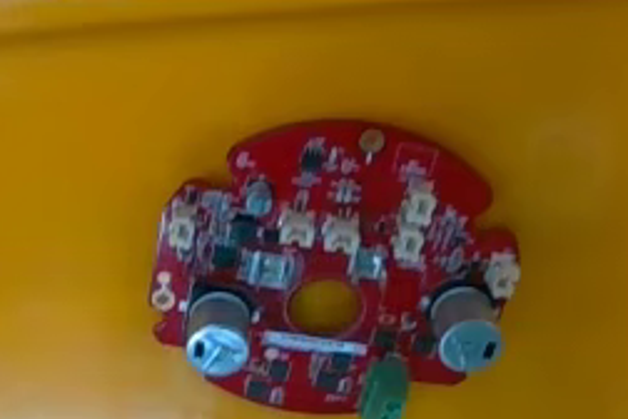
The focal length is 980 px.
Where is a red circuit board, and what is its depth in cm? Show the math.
Pixel: (330, 273)
Edges: (159, 218), (500, 314)
Size in the image = √((500 − 159)² + (314 − 218)²) = 354 px
Physical size ≈ 8.8 cm
Distance = focal length × physical size / size in the image = 980 × 8.8 / 354 = 24.4 cm
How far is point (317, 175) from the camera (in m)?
0.234
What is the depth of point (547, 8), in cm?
23.4
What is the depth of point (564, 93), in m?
0.241
